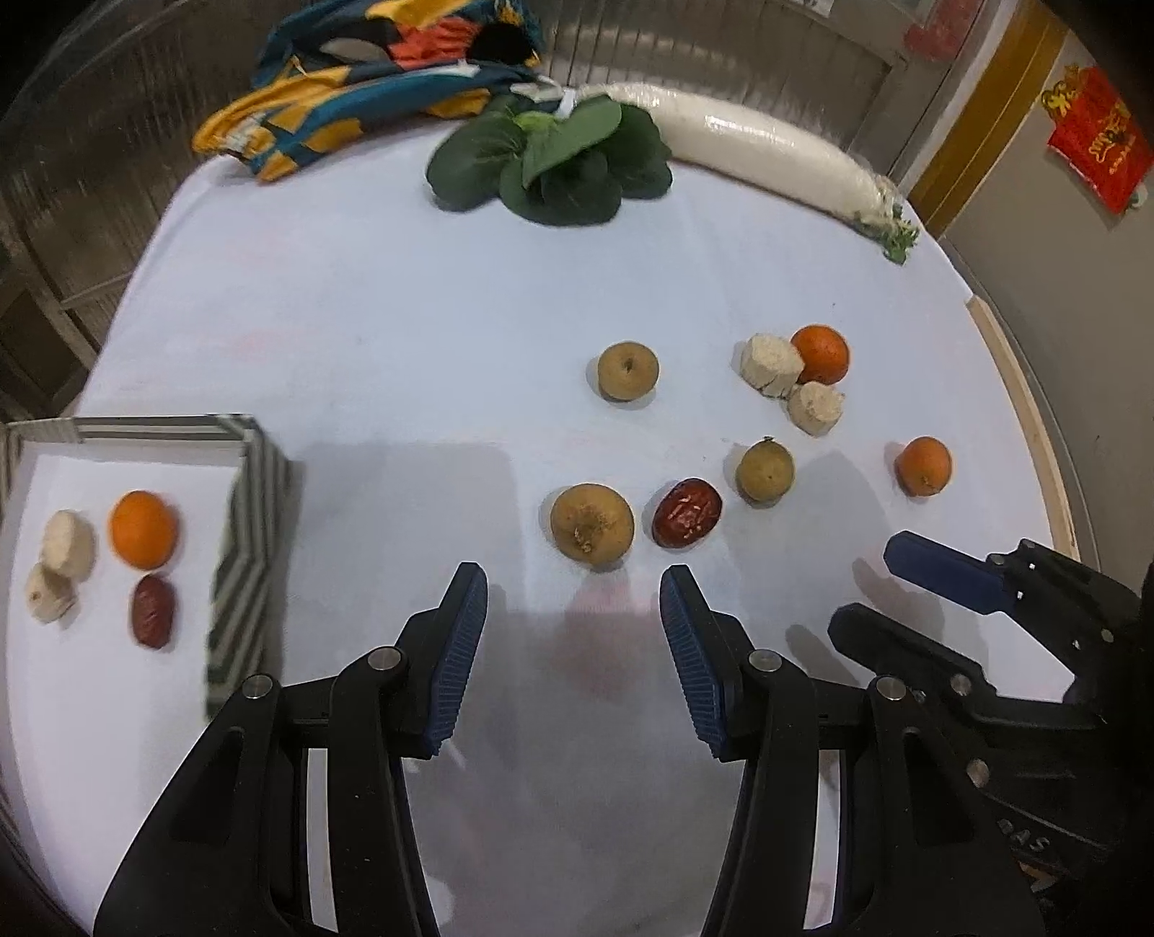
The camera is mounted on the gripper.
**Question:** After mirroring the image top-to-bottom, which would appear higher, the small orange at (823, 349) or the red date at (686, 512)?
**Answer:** the red date

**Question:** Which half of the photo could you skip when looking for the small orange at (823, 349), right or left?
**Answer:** left

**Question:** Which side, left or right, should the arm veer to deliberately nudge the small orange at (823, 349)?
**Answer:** right

